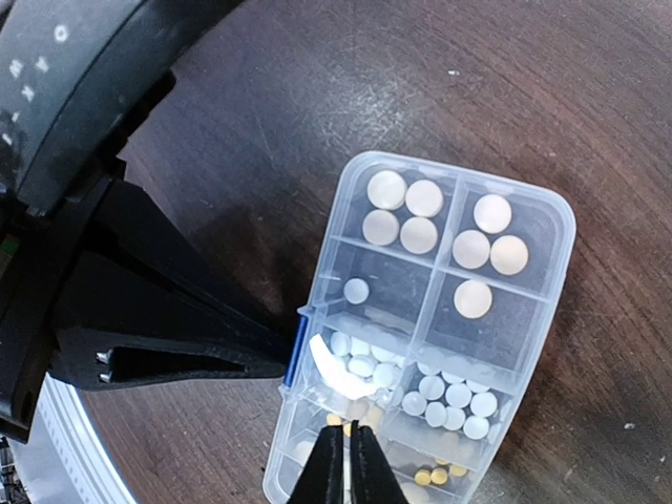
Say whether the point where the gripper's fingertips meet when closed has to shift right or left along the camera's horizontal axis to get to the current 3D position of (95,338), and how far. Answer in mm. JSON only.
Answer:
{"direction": "left", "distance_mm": 60}

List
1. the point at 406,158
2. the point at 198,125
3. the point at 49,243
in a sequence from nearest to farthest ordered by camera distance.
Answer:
the point at 49,243 < the point at 406,158 < the point at 198,125

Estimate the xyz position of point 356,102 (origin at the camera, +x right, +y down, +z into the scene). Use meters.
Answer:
(0.006, -0.053, 0.121)

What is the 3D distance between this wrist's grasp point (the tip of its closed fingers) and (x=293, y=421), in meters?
0.024

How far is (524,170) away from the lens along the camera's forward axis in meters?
0.097

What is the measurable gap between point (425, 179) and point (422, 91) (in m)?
0.033

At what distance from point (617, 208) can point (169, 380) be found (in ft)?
0.510

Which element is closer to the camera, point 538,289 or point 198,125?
point 538,289

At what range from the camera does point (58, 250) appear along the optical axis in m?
0.066

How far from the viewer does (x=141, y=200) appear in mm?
92

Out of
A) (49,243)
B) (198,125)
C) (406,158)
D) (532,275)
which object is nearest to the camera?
(49,243)

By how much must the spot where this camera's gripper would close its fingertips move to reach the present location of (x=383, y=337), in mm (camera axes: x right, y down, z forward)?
(11, -28, 12)

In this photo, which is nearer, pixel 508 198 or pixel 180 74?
pixel 508 198

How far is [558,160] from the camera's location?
0.092m

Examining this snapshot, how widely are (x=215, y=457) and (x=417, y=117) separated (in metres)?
0.173

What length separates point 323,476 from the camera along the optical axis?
0.066 metres

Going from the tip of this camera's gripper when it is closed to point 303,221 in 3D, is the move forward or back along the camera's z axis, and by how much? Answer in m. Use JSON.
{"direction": "forward", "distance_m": 0.036}

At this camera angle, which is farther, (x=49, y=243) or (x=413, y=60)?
(x=413, y=60)

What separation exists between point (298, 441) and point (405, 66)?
0.135 metres

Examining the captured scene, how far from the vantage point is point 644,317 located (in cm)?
7.9

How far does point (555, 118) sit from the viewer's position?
9.2 cm

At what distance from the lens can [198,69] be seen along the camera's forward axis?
0.160 m

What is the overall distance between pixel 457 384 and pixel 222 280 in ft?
0.251

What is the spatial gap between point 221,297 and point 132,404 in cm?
14.1

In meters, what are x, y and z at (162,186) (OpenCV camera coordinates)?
(-0.092, -0.032, 0.166)

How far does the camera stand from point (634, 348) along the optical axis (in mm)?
79

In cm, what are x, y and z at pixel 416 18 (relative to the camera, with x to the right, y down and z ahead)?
(2.8, -8.6, 11.2)
